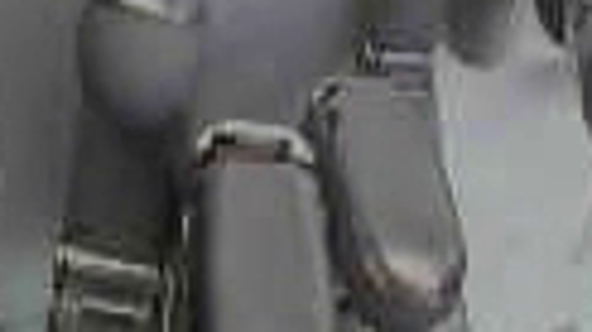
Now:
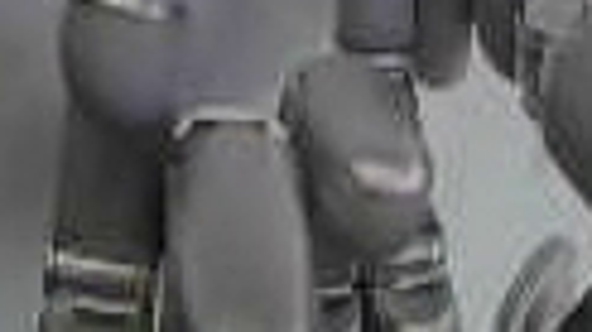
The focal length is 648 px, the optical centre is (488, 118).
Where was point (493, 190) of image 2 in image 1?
[537, 261]
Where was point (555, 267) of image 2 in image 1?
out of view
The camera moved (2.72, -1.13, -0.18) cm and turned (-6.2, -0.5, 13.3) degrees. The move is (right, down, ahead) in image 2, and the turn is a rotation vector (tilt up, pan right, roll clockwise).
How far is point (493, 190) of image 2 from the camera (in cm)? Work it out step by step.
In image 1: (537, 261)
Lens distortion: too large to triangulate
Estimated depth ~ 26.6 cm
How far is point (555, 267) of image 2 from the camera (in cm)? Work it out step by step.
In image 1: out of view, so can't triangulate
Estimated depth ~ 35.4 cm
